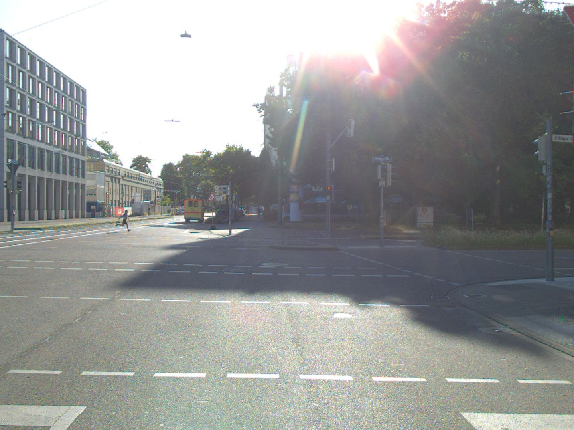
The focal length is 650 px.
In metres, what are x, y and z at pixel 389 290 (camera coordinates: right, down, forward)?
(2.12, 1.49, 13.44)

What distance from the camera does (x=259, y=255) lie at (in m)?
21.8

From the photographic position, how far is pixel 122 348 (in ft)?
24.0

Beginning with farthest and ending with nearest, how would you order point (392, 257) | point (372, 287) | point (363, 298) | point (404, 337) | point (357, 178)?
point (357, 178), point (392, 257), point (372, 287), point (363, 298), point (404, 337)

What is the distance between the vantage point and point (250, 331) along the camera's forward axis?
8.66 meters

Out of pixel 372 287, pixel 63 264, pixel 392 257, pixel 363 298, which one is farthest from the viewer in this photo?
pixel 392 257

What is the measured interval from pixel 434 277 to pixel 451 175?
29.3m

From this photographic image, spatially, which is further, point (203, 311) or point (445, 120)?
point (445, 120)

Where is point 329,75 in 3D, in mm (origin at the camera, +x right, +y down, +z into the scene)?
(3306, -10285, 49876)

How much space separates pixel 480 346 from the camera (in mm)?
7945

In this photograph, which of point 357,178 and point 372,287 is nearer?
point 372,287

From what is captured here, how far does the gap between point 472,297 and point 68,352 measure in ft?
25.5

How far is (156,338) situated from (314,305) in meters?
3.76

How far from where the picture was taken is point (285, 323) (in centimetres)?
916

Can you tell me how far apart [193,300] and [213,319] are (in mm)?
2052

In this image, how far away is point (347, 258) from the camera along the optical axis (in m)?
20.9

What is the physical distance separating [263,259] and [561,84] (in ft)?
102

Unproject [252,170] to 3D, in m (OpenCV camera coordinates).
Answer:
(-4.11, -5.03, 76.85)

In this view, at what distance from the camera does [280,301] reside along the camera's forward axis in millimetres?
11532

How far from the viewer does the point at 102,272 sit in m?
15.6

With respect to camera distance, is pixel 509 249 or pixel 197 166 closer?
pixel 509 249

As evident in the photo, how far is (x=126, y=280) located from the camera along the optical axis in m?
14.1

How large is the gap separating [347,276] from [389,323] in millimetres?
6344
